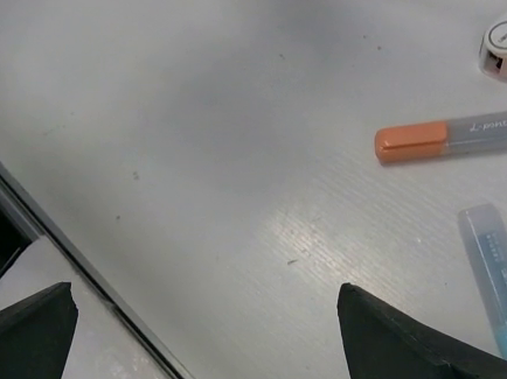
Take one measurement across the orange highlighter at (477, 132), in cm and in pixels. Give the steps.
Actual size ≈ 2.3 cm
Edges: (476, 117), (480, 151)
Size in pixels = √((480 - 476)² + (151 - 117)²) = 34 px
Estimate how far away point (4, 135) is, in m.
0.492
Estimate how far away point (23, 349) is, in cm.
11.1
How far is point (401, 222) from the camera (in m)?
0.303
